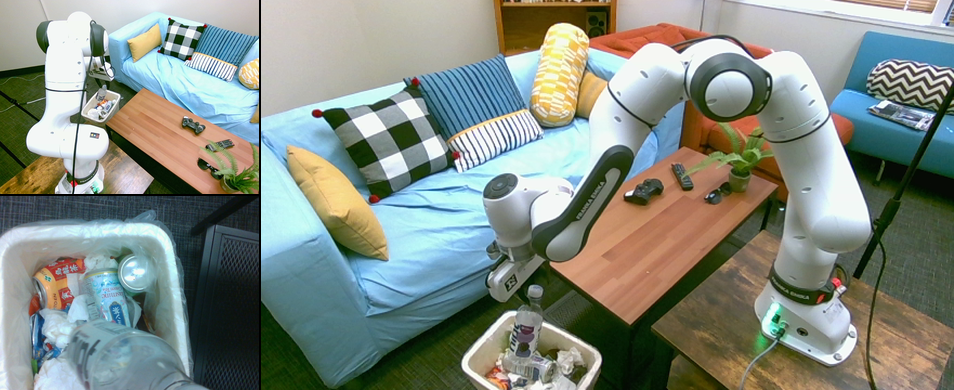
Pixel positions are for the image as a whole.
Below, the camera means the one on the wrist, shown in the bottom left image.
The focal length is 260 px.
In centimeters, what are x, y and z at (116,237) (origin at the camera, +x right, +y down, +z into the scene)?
(-1.7, -7.2, 34.5)

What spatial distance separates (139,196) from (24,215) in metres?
0.316

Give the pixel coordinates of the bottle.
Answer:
(123, 361)

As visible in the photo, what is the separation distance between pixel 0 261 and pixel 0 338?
97 mm

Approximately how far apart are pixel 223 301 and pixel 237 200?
22.6cm

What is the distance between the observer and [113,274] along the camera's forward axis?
0.394 m

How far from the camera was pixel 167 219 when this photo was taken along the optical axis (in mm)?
751

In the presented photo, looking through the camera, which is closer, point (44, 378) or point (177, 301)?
point (177, 301)

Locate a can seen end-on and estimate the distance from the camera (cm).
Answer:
(136, 272), 38.1 cm

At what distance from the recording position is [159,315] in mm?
398

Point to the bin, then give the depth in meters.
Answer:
(175,299), 0.346 meters

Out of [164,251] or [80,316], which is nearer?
[164,251]

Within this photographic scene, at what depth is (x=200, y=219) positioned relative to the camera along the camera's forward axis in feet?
2.498

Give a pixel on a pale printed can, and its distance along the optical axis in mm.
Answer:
[107,297], 397 mm

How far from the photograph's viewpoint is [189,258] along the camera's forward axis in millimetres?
759

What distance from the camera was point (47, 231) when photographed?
0.332 m

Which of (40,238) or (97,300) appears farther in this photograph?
(97,300)

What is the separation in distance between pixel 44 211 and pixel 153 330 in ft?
1.550

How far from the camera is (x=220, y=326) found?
0.630 meters

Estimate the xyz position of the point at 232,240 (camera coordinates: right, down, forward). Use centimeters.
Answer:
(24.0, -12.3, 62.1)

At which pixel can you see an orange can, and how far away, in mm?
(57, 279), 417 mm

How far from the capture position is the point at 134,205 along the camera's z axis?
740mm
